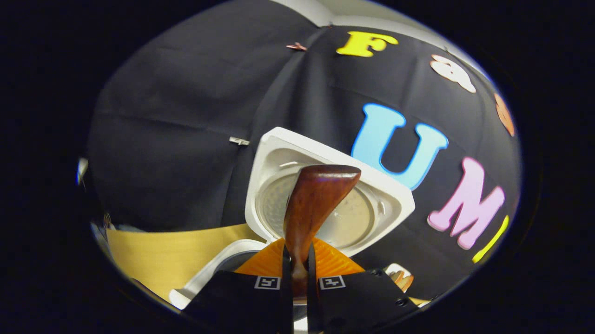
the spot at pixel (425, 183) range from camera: 376 mm
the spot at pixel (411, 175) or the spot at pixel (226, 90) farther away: the spot at pixel (226, 90)
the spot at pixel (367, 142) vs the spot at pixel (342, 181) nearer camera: the spot at pixel (342, 181)
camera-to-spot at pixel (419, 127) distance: 372 mm
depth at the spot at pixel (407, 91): 364 mm
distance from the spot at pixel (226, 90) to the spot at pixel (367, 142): 819 mm
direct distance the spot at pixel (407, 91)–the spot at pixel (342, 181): 594 mm
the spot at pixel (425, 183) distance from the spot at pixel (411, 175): 70 mm
